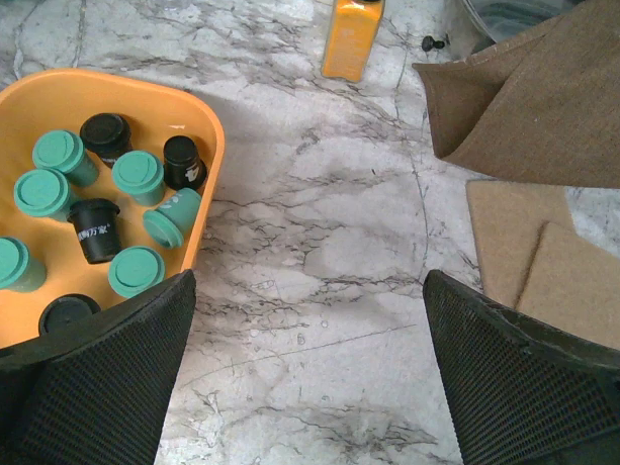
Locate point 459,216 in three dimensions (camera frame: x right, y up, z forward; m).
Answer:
(0.138, 0.014, 0.363)

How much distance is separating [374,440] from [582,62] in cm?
33.6

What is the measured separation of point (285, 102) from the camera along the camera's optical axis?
38.6 centimetres

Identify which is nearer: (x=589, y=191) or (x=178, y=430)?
(x=178, y=430)

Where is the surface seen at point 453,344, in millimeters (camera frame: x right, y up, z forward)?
(42, -33, 116)

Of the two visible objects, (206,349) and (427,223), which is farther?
(427,223)

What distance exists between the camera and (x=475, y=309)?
101 mm

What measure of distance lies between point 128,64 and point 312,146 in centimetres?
19.3

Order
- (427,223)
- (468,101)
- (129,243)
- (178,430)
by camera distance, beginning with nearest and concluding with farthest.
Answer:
(178,430), (129,243), (427,223), (468,101)

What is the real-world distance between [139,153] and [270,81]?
15.8 centimetres

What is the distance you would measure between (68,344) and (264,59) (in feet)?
1.235

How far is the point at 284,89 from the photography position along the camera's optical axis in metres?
0.391

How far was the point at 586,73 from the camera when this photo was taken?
310mm

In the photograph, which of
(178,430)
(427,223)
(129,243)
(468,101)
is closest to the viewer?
(178,430)

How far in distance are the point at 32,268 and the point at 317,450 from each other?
0.776 feet

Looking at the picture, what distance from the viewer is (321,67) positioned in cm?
40.7

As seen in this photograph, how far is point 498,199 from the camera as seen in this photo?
36.5 cm

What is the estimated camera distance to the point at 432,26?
0.447 meters

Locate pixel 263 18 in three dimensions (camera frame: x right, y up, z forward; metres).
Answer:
(-0.049, 0.227, 0.422)

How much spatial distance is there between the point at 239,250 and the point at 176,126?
0.113m

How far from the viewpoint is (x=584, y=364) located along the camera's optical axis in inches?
2.53

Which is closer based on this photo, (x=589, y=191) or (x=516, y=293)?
(x=516, y=293)

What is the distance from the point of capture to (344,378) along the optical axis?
0.987ft
